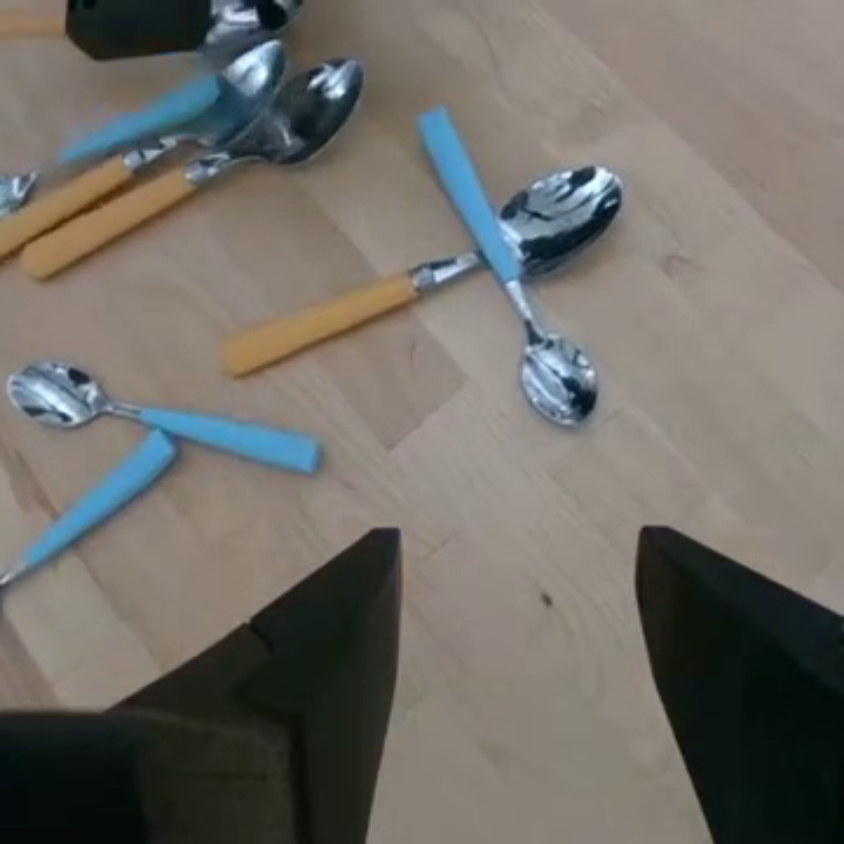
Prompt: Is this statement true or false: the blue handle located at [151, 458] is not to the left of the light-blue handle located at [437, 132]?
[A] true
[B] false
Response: [B] false

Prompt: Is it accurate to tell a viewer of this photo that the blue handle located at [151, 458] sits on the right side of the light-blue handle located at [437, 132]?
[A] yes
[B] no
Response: [B] no

